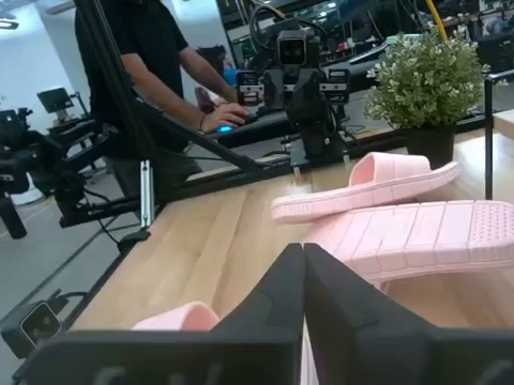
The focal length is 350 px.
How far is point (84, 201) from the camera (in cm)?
87.1
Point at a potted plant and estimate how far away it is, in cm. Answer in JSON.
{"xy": [428, 88], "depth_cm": 48.3}
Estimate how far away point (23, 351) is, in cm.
38.3
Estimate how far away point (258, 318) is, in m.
0.061
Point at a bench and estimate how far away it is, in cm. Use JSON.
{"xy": [207, 241], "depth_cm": 57.0}
